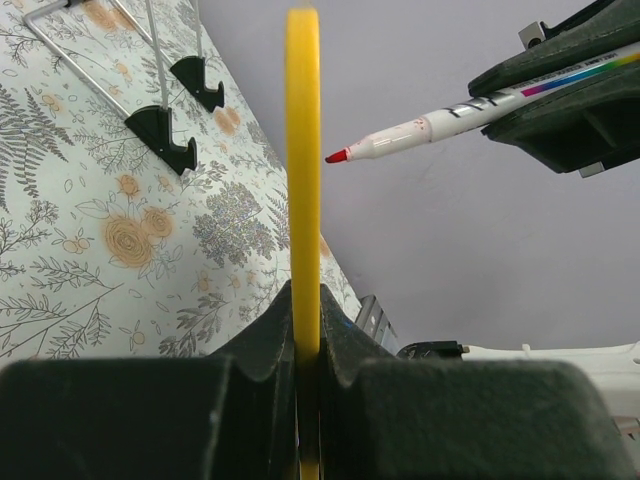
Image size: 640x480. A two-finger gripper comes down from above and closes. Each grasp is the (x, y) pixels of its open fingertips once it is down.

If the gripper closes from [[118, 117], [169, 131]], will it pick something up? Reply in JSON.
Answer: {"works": true}

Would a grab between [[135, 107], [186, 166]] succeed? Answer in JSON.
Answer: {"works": false, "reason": "blocked"}

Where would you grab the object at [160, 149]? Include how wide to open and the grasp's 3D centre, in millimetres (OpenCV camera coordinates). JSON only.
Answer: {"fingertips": [[166, 164], [179, 144]], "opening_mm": 42, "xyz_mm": [-138, -89, 389]}

